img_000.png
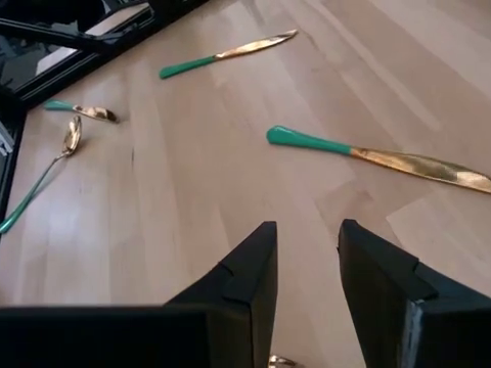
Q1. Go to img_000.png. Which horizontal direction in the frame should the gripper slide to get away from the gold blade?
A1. left

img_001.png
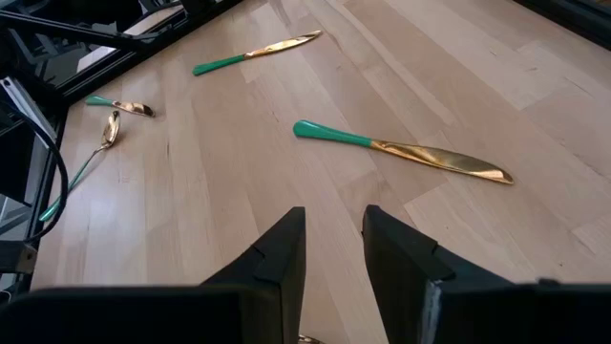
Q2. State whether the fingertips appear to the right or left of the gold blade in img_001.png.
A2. left

